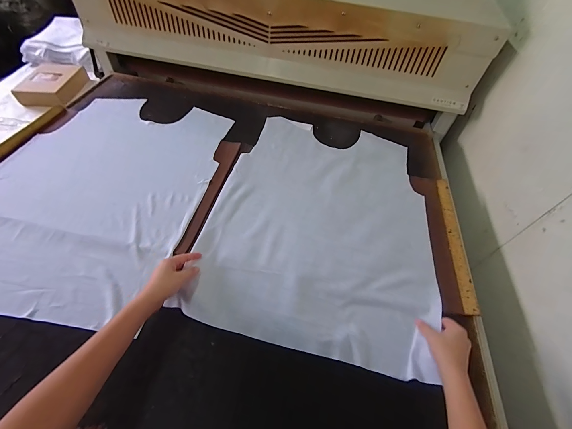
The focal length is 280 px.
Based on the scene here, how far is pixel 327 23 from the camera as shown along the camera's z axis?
2.769ft

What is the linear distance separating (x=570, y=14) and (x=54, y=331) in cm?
132.9

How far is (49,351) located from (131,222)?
283 millimetres

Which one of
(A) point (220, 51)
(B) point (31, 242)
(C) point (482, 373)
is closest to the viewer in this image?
(C) point (482, 373)

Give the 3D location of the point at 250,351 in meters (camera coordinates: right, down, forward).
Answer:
(-0.068, 0.263, 0.528)

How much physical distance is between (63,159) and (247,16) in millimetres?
695

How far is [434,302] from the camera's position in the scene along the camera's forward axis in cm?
57.9

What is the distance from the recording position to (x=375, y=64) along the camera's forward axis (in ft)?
2.981

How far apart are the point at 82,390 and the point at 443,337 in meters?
0.543

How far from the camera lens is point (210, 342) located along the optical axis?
20.08 inches

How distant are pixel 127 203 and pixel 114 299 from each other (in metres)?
0.249

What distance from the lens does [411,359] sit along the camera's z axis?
0.513m

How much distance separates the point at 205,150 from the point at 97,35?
0.648m

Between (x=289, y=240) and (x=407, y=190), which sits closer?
(x=289, y=240)

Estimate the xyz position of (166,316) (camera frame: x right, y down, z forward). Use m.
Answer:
(-0.228, 0.194, 0.523)

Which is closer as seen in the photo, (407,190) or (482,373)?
(482,373)

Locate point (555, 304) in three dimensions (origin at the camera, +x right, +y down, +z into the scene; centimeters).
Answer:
(53.6, 17.9, 54.8)

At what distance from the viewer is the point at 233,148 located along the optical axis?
83.8cm

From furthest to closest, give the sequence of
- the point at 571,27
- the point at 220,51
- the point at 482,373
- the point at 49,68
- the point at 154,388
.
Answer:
the point at 49,68 > the point at 220,51 > the point at 571,27 > the point at 482,373 > the point at 154,388

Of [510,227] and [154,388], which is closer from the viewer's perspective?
[154,388]

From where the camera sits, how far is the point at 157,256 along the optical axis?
602 millimetres

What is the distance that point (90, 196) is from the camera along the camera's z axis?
70.0cm

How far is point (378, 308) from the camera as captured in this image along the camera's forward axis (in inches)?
22.26
